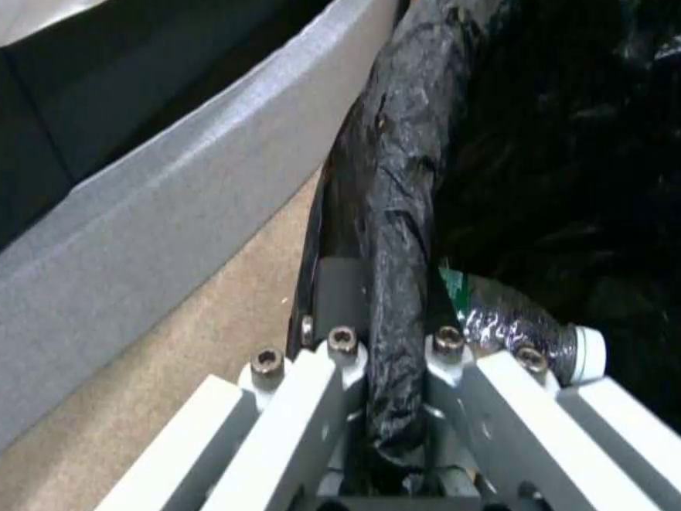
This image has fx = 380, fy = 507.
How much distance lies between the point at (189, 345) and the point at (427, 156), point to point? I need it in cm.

47.5

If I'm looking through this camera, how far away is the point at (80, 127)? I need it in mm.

351

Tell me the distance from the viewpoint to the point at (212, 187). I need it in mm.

478

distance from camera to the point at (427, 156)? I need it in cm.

11.2

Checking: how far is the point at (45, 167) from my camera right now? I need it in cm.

34.2

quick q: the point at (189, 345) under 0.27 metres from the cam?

Nope.

